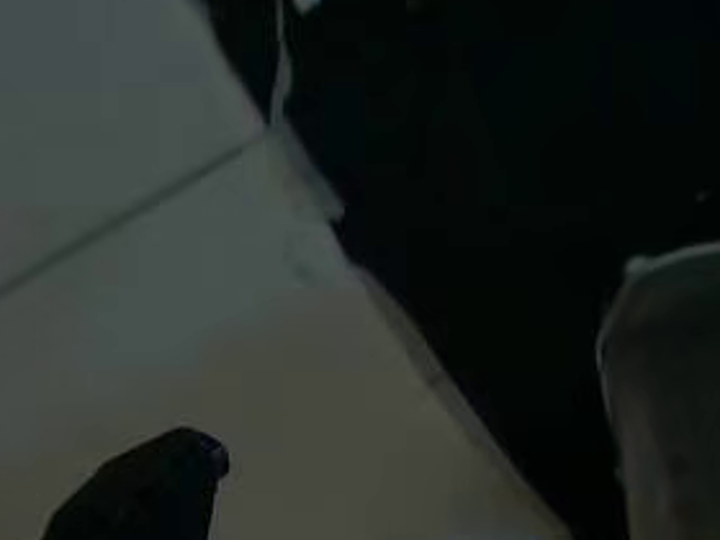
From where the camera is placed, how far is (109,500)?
3.56 inches

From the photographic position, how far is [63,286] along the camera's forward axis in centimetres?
64.4

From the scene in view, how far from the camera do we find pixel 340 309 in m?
0.623

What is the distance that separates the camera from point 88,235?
63.5 centimetres

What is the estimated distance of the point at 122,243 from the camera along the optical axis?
0.632 metres

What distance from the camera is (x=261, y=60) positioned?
0.596m

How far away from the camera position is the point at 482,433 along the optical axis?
625 mm

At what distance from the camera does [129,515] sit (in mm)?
88
